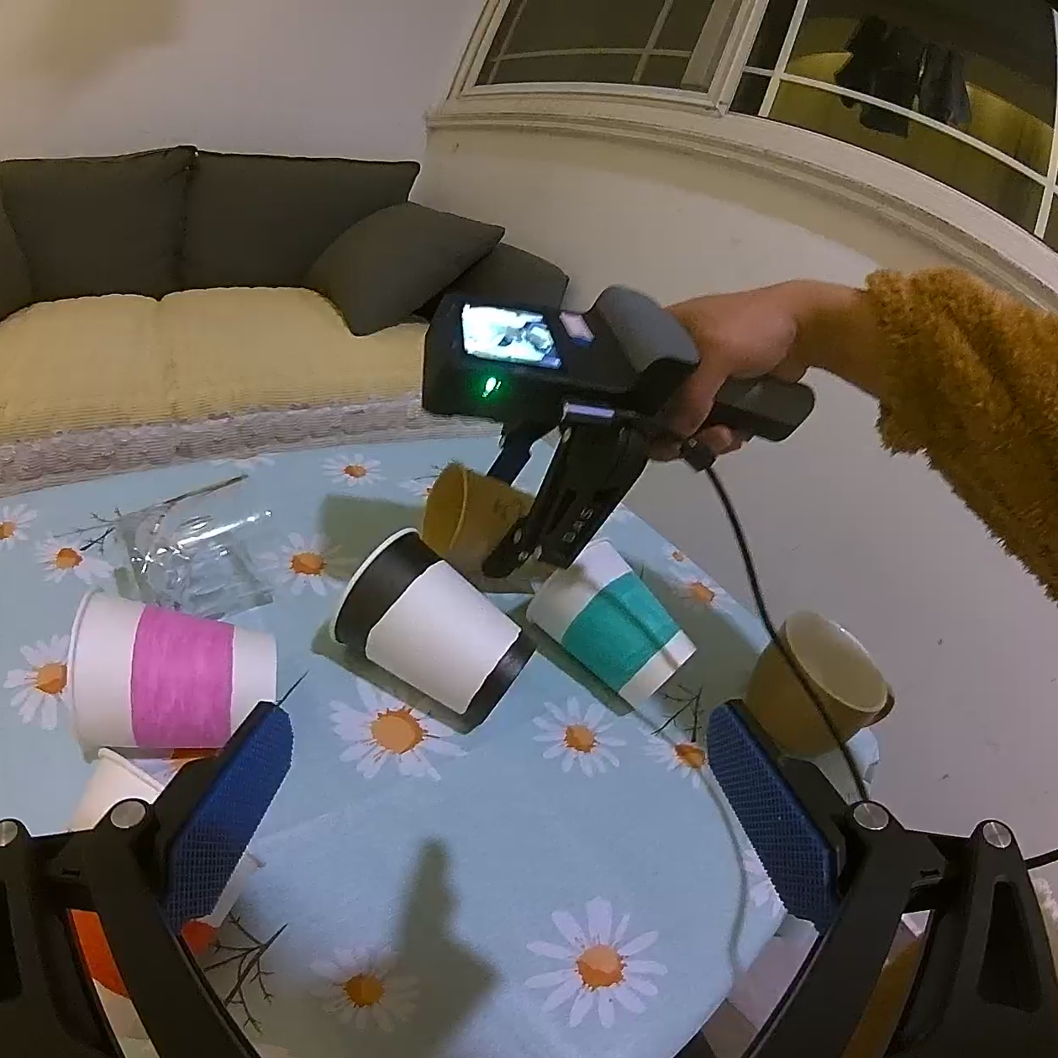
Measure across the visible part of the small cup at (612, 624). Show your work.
True size ≈ 6.1 cm
Opposite edges: (576, 658), (650, 591)
Apparent size = √((650 - 576)² + (658 - 591)²) = 100 px
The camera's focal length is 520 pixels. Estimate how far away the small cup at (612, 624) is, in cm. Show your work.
Depth = focal length × true size / apparent size = 520 × 6.1 / 100 = 31.7 cm
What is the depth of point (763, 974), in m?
0.186
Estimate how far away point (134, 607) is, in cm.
18.4
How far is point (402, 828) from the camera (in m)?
0.216
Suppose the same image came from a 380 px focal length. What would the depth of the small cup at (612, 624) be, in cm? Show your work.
Depth = focal length × true size / apparent size = 380 × 6.1 / 100 = 23.2 cm
